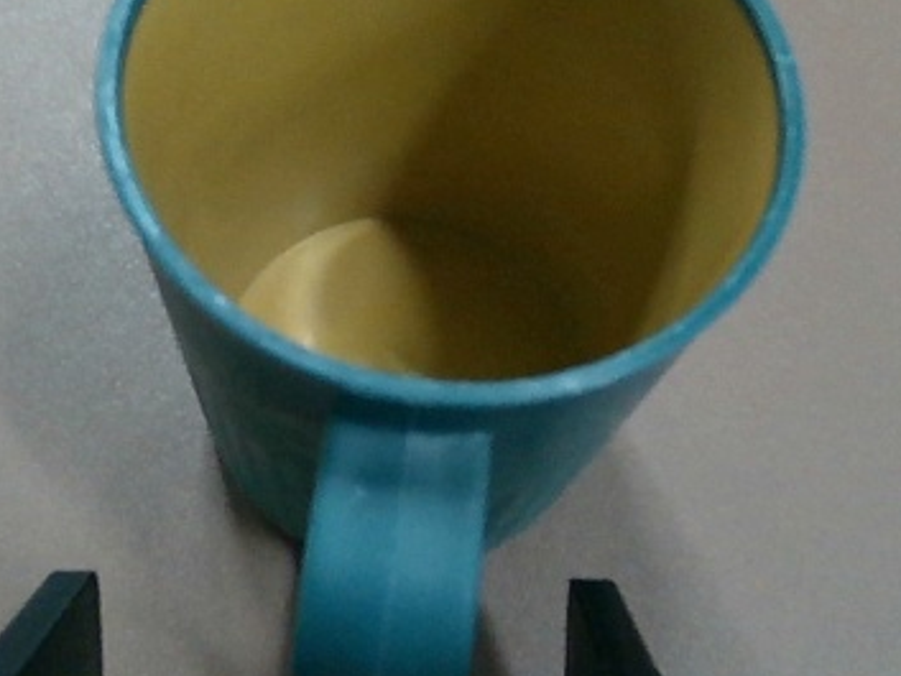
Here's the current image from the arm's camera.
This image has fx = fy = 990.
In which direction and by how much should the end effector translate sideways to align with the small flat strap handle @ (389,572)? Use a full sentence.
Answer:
The left/right gap between the gripper fingers and the small flat strap handle @ (389,572) measures 0.4 inches to the right.
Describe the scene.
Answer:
A blue mug with a yellowish inside stands on a plain grey surface, seen from above. Its handle points toward the camera, between two dark gripper fingers at the bottom edge. The mug looks empty, and part of its inside is in shadow.
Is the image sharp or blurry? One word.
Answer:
Blurry
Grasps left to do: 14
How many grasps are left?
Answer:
There are 14 grasps left.
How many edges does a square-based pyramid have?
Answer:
Eight edges
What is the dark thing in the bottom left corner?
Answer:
It looks like one of the gripper's fingers.
